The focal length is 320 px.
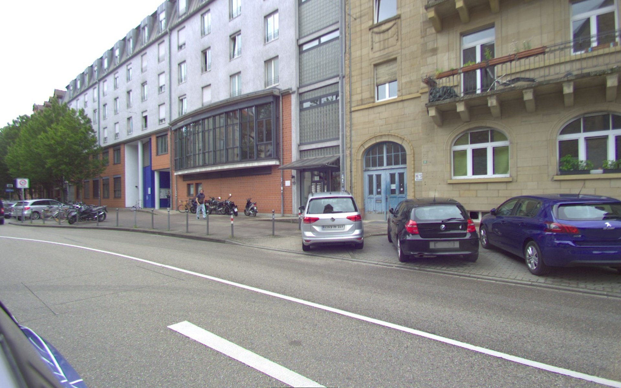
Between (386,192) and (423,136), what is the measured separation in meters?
3.08

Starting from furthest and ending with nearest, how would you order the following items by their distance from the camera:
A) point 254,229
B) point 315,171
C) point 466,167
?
point 315,171 > point 254,229 > point 466,167

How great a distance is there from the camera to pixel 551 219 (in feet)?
19.3

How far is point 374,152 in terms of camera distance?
56.8 feet

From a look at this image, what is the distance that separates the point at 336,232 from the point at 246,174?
1395 centimetres

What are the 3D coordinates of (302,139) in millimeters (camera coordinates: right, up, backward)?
(-211, 3022, -18952)

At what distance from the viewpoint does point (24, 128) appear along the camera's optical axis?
41.1 m

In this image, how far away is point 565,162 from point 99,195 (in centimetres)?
4474

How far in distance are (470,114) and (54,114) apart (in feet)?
149

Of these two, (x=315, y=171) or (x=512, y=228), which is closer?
(x=512, y=228)

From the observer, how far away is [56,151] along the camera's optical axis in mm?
31745

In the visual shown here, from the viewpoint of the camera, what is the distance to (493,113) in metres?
11.5

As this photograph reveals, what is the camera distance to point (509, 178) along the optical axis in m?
11.3

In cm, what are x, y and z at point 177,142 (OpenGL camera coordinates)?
(-1054, 403, -2646)

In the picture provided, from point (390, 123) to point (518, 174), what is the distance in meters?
5.51

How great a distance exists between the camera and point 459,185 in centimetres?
1242

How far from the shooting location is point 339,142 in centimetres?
1680

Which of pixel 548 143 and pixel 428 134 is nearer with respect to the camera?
pixel 548 143

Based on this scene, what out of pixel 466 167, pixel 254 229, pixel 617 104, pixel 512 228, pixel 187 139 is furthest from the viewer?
pixel 187 139

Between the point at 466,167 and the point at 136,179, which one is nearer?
the point at 466,167

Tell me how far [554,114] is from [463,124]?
9.03ft

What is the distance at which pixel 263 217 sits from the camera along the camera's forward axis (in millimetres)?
19724

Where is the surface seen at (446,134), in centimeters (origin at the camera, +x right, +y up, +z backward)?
(552, 225, -1267)
